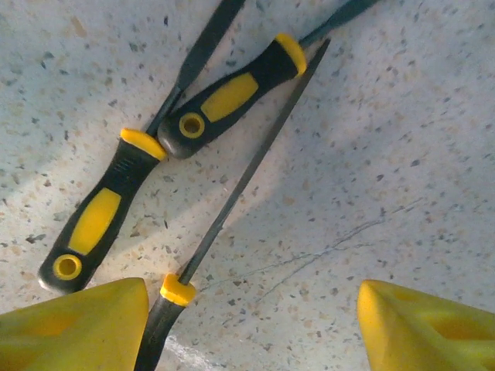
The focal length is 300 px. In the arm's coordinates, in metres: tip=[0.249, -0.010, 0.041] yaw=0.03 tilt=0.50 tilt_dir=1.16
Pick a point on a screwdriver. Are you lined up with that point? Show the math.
Screwdriver: at (81, 246)
Going straight down, the gripper lands at: (235, 268)
Offset right in the picture ≈ -0.053 m
Offset up in the picture ≈ 0.014 m
Picture right, in the arm's axes = (cos(yaw), sin(yaw)) = (cos(0.03), sin(0.03)) = (1.000, 0.030)
Picture up, in the arm's axes = (-sin(yaw), cos(yaw)) = (-0.030, 1.000)
Move = offset right · picture right + offset up · picture up = -0.053 · (1.000, 0.030) + 0.014 · (-0.030, 1.000) = (-0.053, 0.012) m
Target = tip + move = (0.249, -0.010) + (-0.053, 0.012) = (0.196, 0.002) m
Length of the move = √((-0.053)² + 0.012²) = 0.054 m
Lined up (within 0.02 m)? 0.054 ≥ 0.02, so no
